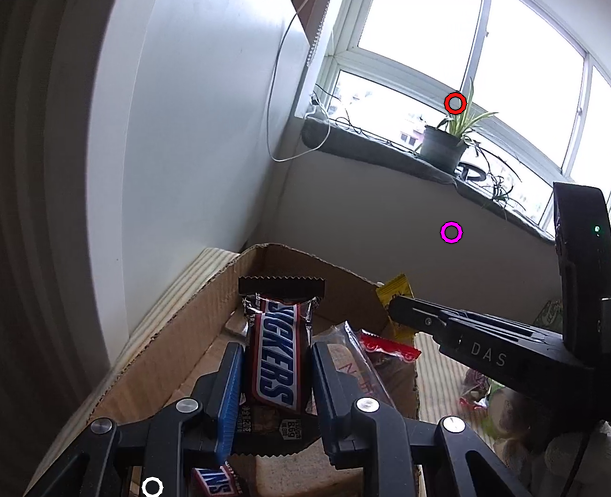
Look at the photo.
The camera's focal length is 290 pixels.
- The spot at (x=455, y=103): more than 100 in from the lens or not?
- No.
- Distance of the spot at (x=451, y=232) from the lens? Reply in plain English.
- Maybe 30 in.
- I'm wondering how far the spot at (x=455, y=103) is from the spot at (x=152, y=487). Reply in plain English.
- My estimate is 67 in.
